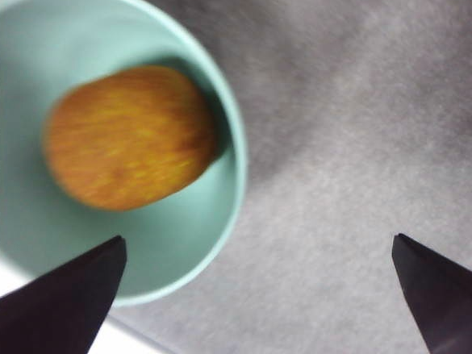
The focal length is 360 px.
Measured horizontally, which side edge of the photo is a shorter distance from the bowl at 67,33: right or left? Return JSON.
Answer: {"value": "left"}
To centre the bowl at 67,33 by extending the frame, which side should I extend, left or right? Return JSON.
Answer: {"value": "left"}
